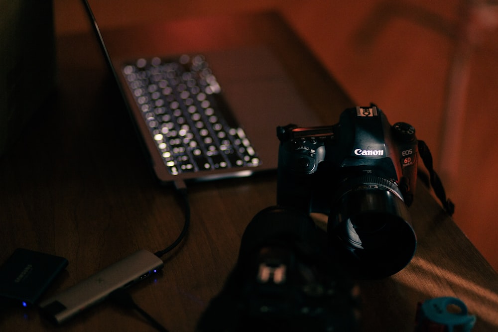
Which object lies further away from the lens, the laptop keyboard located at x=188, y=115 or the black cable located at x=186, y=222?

The laptop keyboard

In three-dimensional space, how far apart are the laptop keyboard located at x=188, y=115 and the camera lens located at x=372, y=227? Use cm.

34.4 cm

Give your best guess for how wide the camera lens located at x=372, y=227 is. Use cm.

8.3 cm

